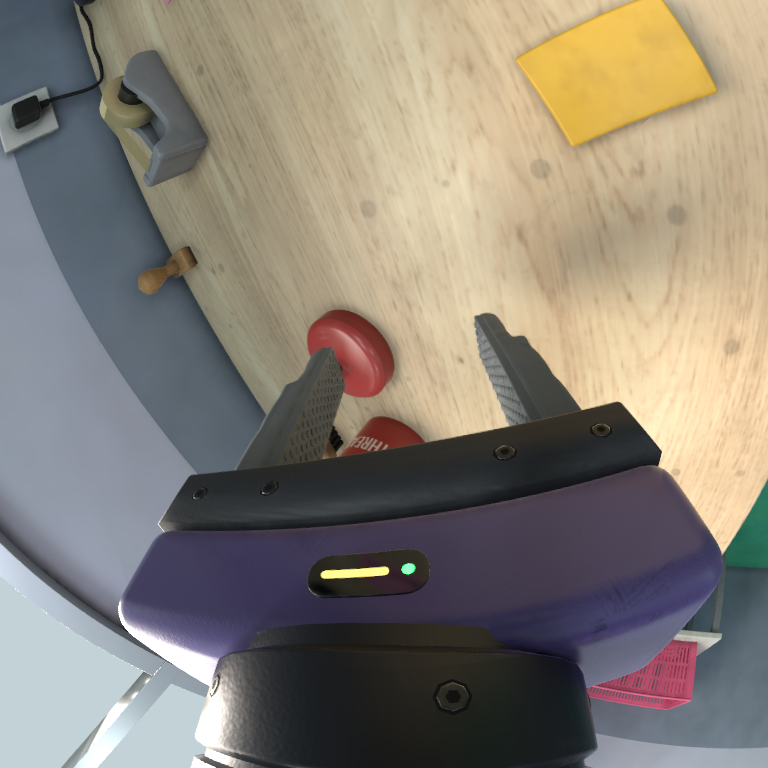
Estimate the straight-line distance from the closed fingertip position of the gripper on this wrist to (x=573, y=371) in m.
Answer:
0.128

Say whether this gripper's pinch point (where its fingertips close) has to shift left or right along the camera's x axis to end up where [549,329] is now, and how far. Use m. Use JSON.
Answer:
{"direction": "right", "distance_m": 0.097}

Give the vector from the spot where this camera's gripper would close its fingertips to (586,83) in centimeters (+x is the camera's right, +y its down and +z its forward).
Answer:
(7.4, -11.1, -8.6)

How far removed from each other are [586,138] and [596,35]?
0.051 meters

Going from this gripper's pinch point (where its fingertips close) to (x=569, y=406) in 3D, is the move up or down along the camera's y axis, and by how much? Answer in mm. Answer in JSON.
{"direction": "down", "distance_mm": 23}

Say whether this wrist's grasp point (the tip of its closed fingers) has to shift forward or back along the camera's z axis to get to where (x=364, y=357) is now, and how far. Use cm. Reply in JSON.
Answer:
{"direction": "forward", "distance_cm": 12.1}

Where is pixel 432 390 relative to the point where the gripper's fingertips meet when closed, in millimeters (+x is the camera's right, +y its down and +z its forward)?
(31, 22, 135)

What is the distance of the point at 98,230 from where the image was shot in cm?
33.9

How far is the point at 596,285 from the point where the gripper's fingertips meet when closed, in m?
0.121

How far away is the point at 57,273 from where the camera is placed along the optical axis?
0.305 m

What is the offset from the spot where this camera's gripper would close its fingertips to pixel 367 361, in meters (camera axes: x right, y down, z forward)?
(-0.026, -0.003, 0.122)

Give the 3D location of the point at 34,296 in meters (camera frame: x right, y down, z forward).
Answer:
(-0.426, -0.107, 0.284)

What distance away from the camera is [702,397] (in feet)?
0.575

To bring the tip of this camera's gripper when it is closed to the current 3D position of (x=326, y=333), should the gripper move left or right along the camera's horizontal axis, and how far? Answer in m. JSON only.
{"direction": "left", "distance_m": 0.062}

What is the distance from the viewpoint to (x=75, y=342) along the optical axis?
1.100ft

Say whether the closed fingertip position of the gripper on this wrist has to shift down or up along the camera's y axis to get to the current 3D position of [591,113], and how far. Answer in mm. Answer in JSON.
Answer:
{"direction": "up", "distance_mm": 100}

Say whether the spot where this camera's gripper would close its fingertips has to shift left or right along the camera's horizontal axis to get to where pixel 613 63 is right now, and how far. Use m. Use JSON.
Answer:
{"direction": "right", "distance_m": 0.084}

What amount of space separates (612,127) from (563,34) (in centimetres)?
4.7

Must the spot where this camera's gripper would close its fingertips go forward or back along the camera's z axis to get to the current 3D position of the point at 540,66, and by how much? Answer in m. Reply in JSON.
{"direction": "back", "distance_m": 0.081}

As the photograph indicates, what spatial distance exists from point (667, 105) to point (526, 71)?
0.210ft
